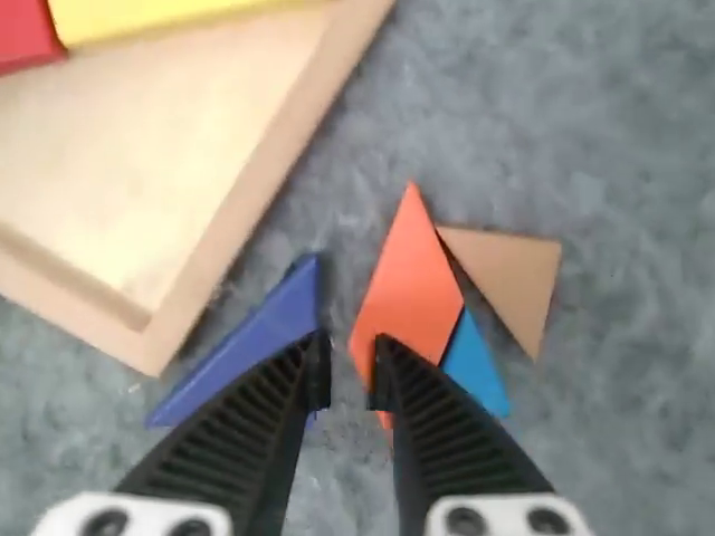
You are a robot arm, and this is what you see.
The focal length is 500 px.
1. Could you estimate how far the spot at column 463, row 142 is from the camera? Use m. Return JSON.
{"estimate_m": 0.141}
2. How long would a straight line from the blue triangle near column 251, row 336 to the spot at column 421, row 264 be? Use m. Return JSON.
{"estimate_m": 0.050}
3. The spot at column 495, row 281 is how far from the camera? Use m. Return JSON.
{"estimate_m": 0.138}
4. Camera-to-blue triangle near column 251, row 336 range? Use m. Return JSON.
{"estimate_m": 0.137}
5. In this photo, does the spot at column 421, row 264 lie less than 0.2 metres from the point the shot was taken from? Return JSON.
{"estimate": true}
